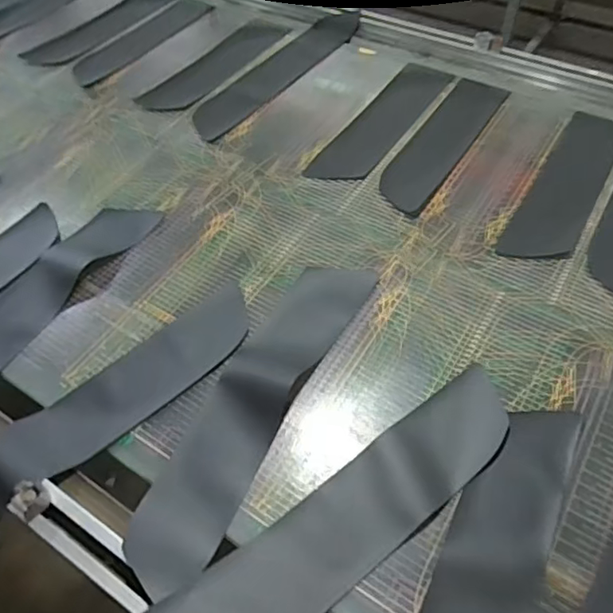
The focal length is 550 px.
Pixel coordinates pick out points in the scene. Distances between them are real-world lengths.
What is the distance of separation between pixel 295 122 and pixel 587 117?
2.000ft

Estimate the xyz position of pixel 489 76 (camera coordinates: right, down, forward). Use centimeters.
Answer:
(42.0, -52.9, 125.4)

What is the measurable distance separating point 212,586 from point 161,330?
0.391m

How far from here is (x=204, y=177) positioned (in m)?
1.082

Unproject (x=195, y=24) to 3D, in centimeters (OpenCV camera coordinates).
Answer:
(-30.8, -78.3, 151.4)

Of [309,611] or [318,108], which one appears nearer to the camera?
[309,611]

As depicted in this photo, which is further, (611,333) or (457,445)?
(611,333)

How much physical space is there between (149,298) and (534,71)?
98.3cm

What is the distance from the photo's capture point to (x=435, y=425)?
28.90 inches

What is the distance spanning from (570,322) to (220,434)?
21.64 inches

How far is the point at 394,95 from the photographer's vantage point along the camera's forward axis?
123.8 cm

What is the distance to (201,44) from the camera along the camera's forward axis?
1463 mm

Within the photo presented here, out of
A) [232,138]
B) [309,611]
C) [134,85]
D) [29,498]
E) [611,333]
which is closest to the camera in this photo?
[309,611]

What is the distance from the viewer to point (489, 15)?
209.3cm

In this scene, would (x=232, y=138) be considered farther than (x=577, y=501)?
Yes

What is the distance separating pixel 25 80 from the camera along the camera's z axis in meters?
1.393

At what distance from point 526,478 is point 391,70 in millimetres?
993

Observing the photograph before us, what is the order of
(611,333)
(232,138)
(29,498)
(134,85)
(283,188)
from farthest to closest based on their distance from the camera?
(134,85) → (232,138) → (283,188) → (611,333) → (29,498)

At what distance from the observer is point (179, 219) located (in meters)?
1.013

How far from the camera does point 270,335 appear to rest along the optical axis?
2.772ft

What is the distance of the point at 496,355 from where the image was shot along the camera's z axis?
2.624 ft

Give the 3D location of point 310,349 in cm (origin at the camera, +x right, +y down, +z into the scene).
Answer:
(0.5, 6.5, 82.7)

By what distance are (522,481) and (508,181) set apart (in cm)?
57.3
